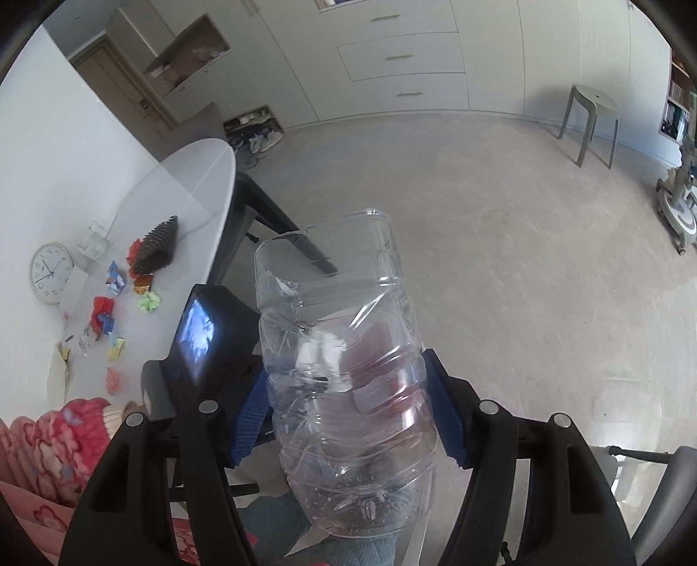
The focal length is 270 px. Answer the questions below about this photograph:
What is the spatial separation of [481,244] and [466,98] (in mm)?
1150

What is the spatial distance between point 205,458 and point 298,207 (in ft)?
5.230

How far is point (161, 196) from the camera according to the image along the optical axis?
61.7cm

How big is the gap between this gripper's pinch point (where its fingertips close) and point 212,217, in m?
0.410

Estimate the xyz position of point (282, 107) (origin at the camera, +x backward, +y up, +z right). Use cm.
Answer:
(-185.6, 151.8, -55.4)

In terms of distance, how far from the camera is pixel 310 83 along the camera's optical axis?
1.580 m

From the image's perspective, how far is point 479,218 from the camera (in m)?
1.094

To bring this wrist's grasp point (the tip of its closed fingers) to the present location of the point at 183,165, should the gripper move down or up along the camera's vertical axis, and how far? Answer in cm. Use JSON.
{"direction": "up", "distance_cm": 42.1}

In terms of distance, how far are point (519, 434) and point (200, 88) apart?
2897 millimetres

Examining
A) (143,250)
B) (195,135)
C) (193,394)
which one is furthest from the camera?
(195,135)

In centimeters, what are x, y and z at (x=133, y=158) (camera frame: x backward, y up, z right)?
(-87.9, 62.4, -103.6)

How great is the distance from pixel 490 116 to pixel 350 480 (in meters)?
2.049

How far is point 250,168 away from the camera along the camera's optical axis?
6.633ft

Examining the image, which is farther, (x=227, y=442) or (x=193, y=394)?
(x=193, y=394)

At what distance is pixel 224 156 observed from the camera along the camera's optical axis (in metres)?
0.544

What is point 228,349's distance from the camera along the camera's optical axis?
0.148 m

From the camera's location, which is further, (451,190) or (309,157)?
(309,157)

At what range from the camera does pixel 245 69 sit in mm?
1508

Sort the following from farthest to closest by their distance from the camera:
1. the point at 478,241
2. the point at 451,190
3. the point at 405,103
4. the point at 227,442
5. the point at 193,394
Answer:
the point at 405,103 > the point at 451,190 > the point at 478,241 > the point at 193,394 > the point at 227,442

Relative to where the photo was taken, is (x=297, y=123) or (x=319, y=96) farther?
(x=297, y=123)

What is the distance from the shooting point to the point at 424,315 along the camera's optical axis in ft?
3.260

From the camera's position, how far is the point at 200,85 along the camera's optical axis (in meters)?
1.674

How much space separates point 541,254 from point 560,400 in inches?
23.59

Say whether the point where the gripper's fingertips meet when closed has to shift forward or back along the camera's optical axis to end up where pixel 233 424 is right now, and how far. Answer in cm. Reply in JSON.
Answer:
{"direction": "back", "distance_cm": 6.1}

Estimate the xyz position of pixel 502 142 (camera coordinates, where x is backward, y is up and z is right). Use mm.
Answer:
(-1253, 870, 930)

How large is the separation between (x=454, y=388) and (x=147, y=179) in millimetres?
1246

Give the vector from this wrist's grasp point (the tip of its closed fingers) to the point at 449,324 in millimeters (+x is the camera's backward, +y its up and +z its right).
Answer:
(-813, -101, 377)
